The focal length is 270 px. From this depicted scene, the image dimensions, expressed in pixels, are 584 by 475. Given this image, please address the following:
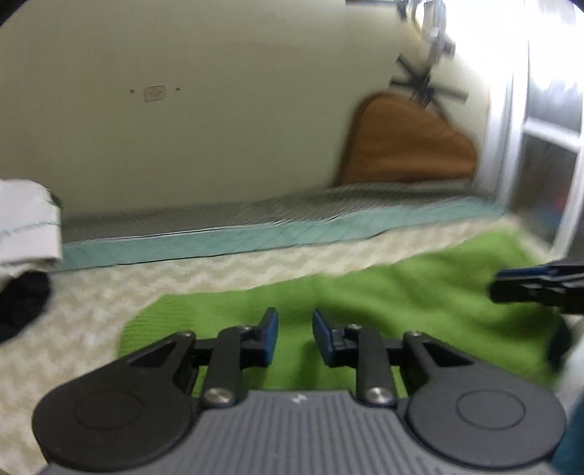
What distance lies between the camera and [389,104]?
0.443m

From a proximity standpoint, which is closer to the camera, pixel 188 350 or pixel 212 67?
pixel 188 350

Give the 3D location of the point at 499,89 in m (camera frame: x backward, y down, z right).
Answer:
(-0.463, -0.427, 0.538)

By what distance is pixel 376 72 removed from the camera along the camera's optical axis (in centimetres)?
41.7

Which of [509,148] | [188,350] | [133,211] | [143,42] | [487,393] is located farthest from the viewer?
[509,148]

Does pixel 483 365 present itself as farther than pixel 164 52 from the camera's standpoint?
No

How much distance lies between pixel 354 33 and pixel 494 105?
43.7cm

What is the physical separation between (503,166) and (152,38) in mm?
845

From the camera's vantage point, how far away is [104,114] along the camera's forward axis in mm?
328

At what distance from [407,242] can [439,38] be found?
41.2 cm

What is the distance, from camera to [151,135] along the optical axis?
0.376 m

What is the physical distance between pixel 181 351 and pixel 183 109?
0.419 metres

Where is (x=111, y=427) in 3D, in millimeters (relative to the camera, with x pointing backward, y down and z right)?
(-41, 39, -40)

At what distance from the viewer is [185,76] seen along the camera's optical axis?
0.345 m

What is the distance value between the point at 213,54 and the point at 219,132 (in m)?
0.137

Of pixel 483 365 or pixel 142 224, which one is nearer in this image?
pixel 483 365

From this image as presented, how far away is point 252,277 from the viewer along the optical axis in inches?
12.18

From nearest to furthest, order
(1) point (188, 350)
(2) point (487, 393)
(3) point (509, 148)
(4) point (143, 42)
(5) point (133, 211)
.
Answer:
(2) point (487, 393) → (1) point (188, 350) → (4) point (143, 42) → (5) point (133, 211) → (3) point (509, 148)

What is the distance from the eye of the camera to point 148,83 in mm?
330

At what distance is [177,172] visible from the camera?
421mm

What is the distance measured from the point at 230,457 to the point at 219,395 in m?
0.021

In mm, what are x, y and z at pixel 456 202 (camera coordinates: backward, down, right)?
(-505, -106, 348)

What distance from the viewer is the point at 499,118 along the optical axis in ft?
1.635
